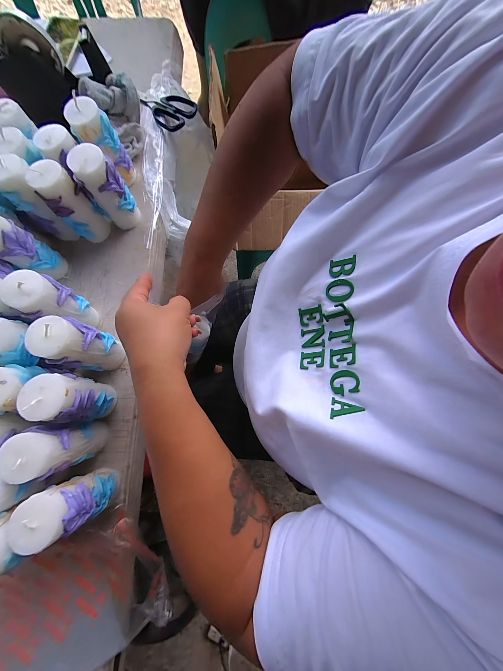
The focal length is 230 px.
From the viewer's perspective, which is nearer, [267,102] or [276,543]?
[276,543]

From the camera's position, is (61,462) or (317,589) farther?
(61,462)

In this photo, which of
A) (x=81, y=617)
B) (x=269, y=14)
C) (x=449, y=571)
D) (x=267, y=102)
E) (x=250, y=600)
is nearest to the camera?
(x=449, y=571)

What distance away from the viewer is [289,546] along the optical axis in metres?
0.181

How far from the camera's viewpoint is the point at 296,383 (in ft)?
0.649

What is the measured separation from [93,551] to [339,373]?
373 mm

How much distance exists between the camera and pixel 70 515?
22.7cm

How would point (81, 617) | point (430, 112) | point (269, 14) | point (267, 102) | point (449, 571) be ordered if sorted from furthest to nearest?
1. point (269, 14)
2. point (81, 617)
3. point (267, 102)
4. point (430, 112)
5. point (449, 571)

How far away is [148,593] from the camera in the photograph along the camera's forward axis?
28.2 centimetres

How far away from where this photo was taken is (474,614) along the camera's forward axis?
103mm

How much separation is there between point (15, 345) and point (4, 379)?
1.53 inches

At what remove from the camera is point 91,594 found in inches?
11.29

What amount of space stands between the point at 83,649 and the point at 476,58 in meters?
0.636

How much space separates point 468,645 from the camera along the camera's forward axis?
0.101 meters

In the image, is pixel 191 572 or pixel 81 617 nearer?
pixel 191 572

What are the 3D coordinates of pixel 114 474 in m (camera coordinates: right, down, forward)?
(-0.182, 0.185, 0.308)

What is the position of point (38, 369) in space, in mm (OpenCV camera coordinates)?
(-256, 41, 278)

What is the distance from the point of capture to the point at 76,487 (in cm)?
24.9

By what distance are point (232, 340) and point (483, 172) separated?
43.8cm

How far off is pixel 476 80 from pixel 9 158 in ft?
1.583

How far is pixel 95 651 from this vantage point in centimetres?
27.5

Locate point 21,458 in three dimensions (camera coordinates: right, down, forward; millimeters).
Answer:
(-225, 120, 226)

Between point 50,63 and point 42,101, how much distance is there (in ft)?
0.184
